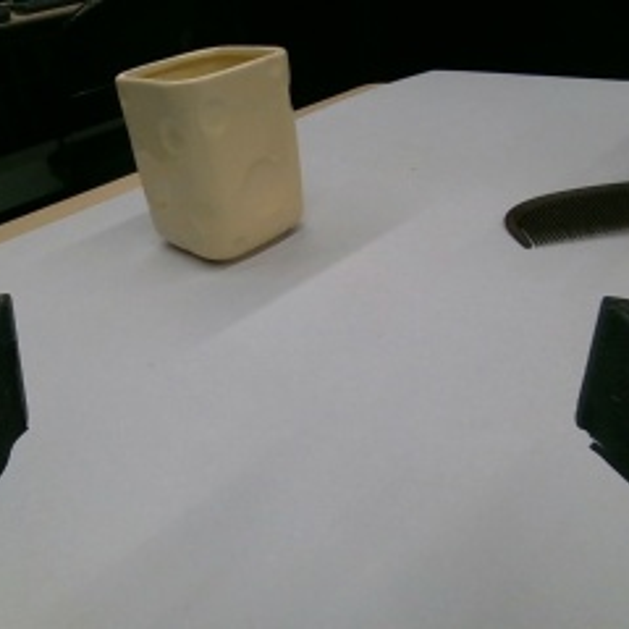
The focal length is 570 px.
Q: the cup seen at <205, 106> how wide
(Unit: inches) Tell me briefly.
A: The width across the cup seen at <205, 106> works out to 3.8 inches.
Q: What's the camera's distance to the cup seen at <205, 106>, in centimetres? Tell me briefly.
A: Measured from the camera, the cup seen at <205, 106> is 29.6 centimetres away.
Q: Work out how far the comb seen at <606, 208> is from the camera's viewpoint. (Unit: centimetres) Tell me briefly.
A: From the viewpoint of this photo, the comb seen at <606, 208> is 33.5 centimetres away.
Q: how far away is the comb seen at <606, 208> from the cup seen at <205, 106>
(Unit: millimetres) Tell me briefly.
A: Straight-line distance, the cup seen at <205, 106> to the comb seen at <606, 208>: 241 millimetres.
